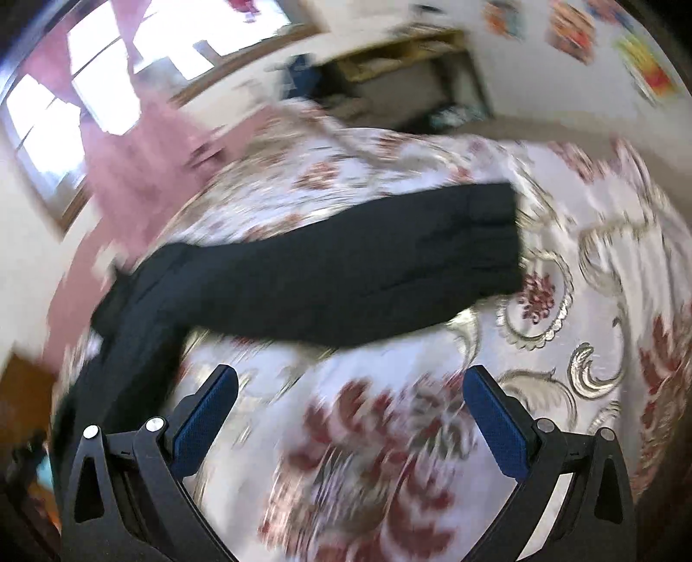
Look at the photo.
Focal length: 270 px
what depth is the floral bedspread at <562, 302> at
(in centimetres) 14.3cm
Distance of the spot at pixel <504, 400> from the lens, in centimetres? 7.6cm
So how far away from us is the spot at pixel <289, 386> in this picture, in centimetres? 21.1cm
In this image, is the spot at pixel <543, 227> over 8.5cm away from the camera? yep
